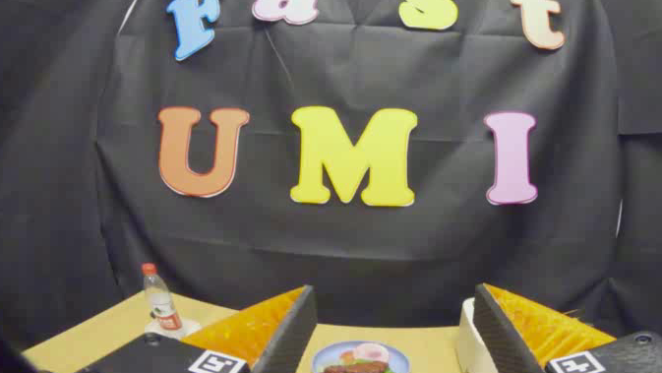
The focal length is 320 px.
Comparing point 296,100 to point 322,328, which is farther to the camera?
point 296,100

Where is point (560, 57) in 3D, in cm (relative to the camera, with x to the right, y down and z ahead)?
(69.7, -45.4, 71.4)

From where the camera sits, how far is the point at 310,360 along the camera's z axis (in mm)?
606

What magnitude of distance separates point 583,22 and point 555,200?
0.723 metres

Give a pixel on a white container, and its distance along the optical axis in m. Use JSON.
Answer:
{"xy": [477, 358], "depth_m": 0.441}

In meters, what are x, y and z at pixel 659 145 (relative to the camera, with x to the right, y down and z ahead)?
(0.885, -0.096, 0.504)

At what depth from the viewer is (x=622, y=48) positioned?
59.2 centimetres

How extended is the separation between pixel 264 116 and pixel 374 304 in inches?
27.01

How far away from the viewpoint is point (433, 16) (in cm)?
79.1

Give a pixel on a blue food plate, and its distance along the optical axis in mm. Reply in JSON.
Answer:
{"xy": [361, 367], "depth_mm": 544}

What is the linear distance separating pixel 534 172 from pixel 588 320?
0.682 meters

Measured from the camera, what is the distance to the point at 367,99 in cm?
83.2

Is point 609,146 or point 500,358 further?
point 609,146

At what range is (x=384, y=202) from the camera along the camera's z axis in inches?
33.10

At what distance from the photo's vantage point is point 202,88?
2.907ft

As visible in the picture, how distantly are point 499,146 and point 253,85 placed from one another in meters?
0.736

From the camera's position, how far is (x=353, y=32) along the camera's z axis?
2.705ft

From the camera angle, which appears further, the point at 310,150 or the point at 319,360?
the point at 310,150

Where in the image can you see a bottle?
[159, 298]

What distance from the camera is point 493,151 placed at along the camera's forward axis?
2.596 feet
